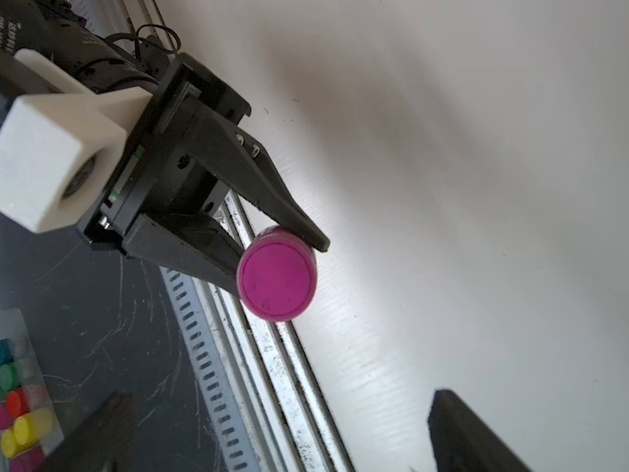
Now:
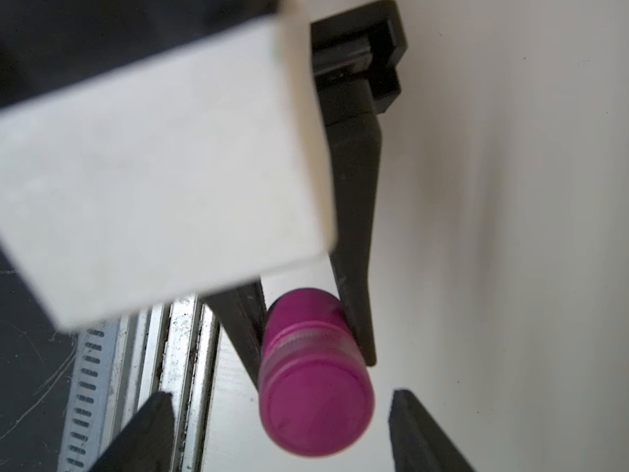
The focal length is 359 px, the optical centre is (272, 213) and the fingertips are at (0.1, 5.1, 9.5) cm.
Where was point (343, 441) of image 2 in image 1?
[306, 297]
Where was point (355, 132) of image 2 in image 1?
[198, 121]
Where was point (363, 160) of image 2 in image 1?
[214, 131]
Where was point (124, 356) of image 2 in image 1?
[251, 423]
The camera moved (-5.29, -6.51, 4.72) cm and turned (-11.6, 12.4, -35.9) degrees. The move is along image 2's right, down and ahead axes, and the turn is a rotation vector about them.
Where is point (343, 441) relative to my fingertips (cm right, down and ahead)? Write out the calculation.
In image 1: (306, 297)
Lens distortion: small
With the camera's turn undone = (306, 297) rotated by (11.6, -12.4, 35.9) degrees = (200, 208)
Shift in y = 208 − 441 = -233 px
Pixels from centre = 208 − 213 = -5 px
Depth = (focal length × move down − pixels from centre × move ahead) ÷ shift = (359 × (-6.51) − (-5) × 4.72) ÷ (-233) = (-2337.09 − (-23.6)) ÷ (-233) = -2313.49 ÷ (-233) = 9.9 cm
Right of the camera ≈ 2.0 cm
Down from the camera ≈ 5.9 cm
From the fingertips = (right, down, depth) − fingertips = (2.0, 5.9, 9.9) − (0.1, 5.1, 9.5) = (1.9, 0.8, 0.4) cm
Would the fingertips close on that exact spot? yes
